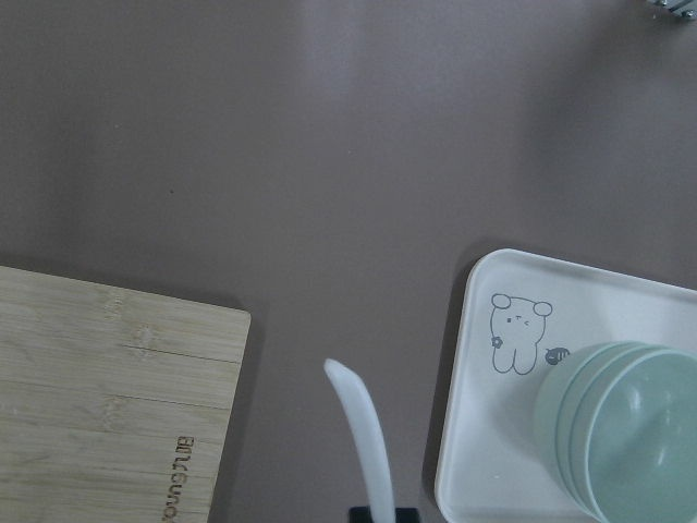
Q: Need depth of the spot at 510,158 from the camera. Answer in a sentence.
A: The depth is 416 millimetres.
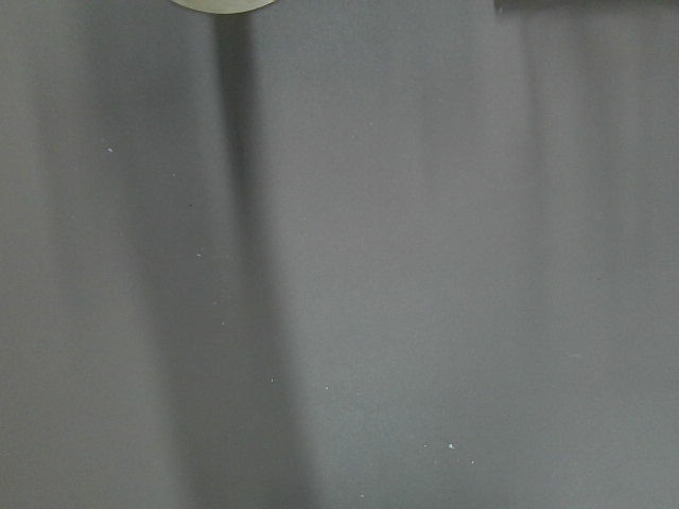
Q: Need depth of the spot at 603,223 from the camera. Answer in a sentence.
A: The depth is 330 millimetres.
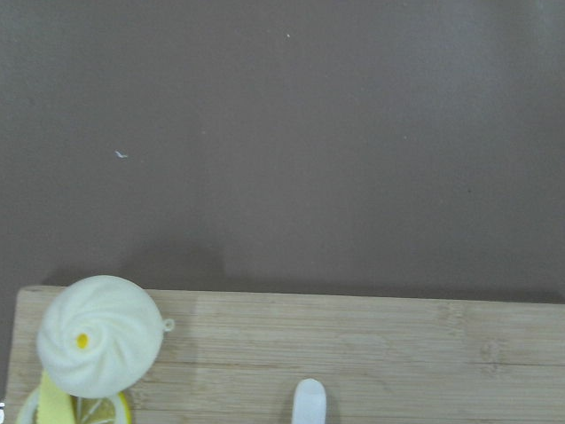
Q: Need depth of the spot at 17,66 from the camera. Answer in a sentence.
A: The depth is 259 millimetres.
